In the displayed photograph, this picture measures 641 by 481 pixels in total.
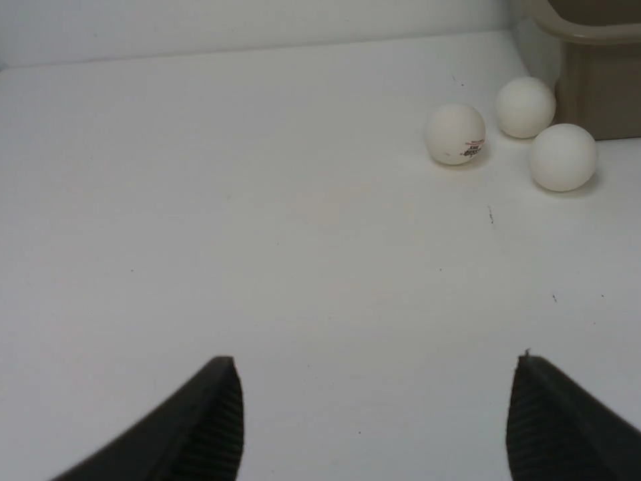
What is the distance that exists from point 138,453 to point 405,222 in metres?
0.291

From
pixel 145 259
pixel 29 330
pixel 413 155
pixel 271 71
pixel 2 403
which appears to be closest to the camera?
pixel 2 403

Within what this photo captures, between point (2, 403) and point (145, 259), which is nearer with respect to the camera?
point (2, 403)

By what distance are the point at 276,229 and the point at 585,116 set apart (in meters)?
0.212

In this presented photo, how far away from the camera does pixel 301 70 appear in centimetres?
52.5

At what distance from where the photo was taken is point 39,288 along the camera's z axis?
349 mm

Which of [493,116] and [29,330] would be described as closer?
[29,330]

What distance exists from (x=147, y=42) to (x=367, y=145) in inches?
10.36

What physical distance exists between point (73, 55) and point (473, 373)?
48.5cm

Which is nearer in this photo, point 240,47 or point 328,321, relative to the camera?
point 328,321

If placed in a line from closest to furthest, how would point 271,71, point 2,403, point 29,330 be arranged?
1. point 2,403
2. point 29,330
3. point 271,71

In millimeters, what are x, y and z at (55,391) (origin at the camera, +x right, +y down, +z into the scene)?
(-124, 71, 293)

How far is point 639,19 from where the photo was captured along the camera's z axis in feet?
1.690

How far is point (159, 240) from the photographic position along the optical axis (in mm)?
370

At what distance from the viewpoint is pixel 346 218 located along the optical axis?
37.0 centimetres

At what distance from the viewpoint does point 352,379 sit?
0.920 ft

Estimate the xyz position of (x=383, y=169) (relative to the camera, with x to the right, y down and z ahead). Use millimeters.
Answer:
(43, -48, 405)

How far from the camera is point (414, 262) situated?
1.097 feet

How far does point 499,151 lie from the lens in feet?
1.339

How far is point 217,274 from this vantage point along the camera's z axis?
34.3cm

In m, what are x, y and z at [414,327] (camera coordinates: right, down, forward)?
(0.047, 0.044, 0.300)

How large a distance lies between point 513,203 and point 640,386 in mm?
139

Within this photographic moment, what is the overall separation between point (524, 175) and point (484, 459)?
20.4 cm
